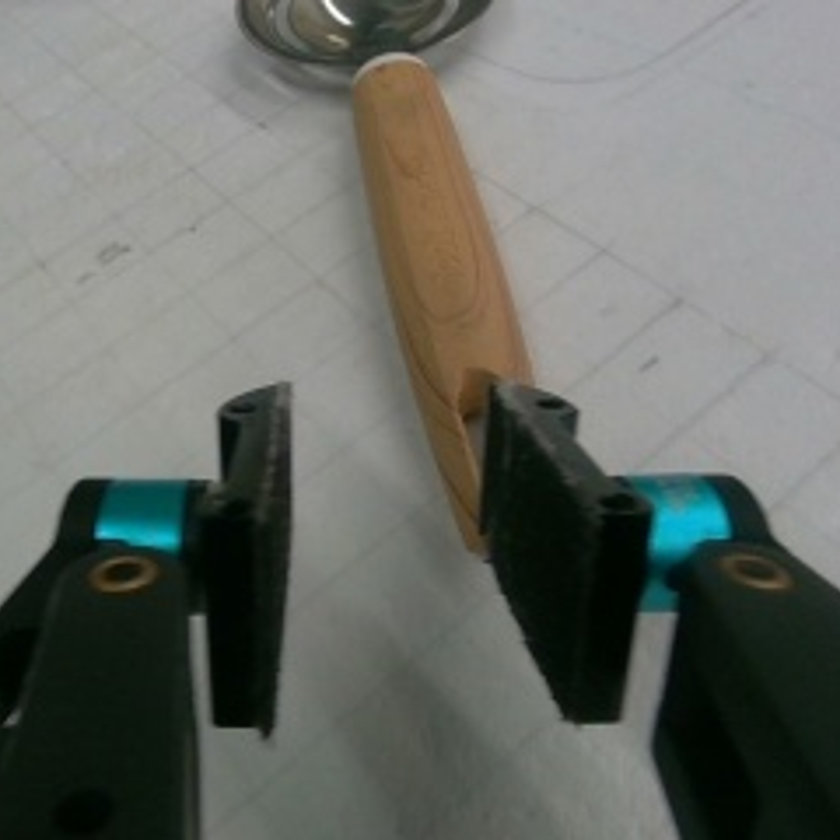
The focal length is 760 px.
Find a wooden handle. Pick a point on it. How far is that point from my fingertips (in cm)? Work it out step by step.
Where the fingertips would meet: at (371, 476), depth ≈ 11.2 cm
Wooden handle: at (439, 250), depth ≈ 14.6 cm
Ahead = object depth - fingertip depth = 14.6 - 11.2 = 3.4 cm
Right of the fingertips ≈ 1.6 cm
Down from the fingertips ≈ -4.1 cm
Total distance = √(ahead² + right² + down²) = √(3.4² + 1.6² + (-4.1)²) = 5.6 cm
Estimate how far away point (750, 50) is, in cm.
18.3
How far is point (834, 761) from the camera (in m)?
0.05
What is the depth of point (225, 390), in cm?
15.9
